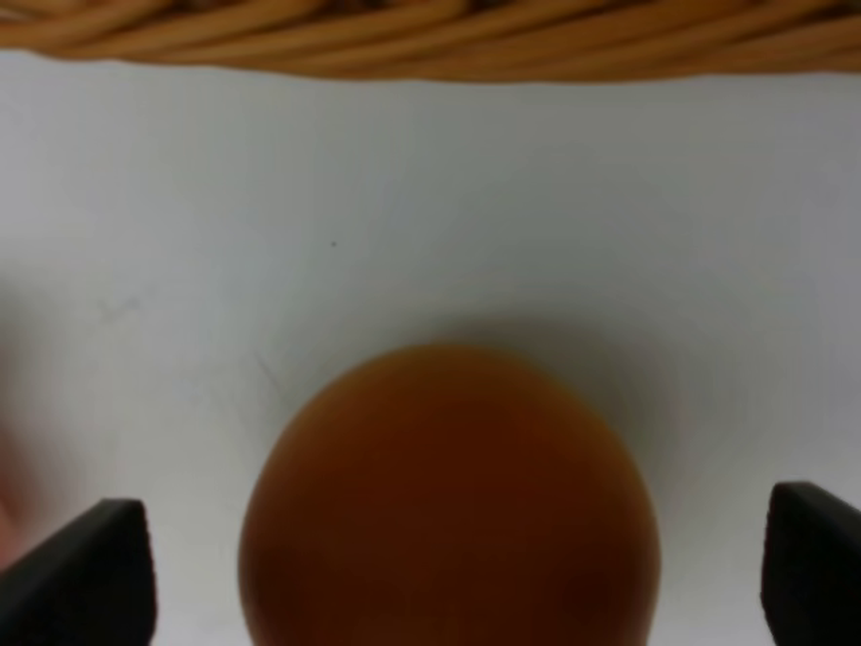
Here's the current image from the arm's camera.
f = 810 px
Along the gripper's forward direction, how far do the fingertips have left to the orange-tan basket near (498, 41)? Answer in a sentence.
That'd be 0.057m.
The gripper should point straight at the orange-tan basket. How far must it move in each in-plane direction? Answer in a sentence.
You'd go 0.008m right and 0.066m up.
